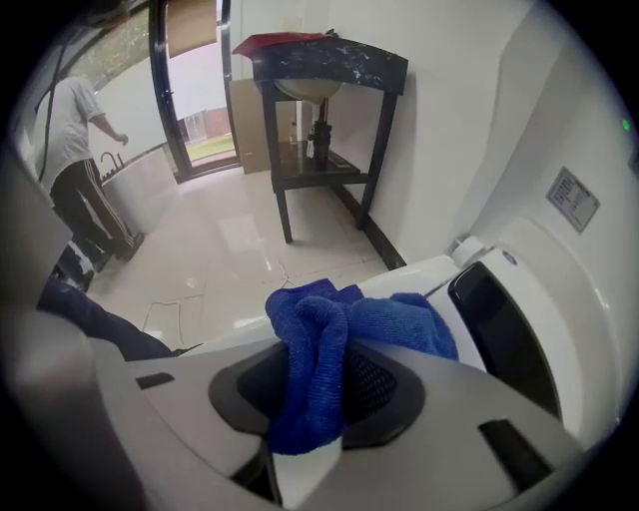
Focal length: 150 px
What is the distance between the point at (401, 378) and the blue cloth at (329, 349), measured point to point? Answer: 0.043 metres.
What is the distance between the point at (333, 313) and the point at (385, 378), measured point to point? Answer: 0.048 metres.
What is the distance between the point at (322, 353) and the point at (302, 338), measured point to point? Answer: 0.015 metres.
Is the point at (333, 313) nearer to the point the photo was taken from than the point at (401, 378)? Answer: Nope.
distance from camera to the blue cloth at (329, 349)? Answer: 0.079 metres.
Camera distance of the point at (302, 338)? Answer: 0.084 metres.
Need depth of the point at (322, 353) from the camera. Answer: 0.079 metres.
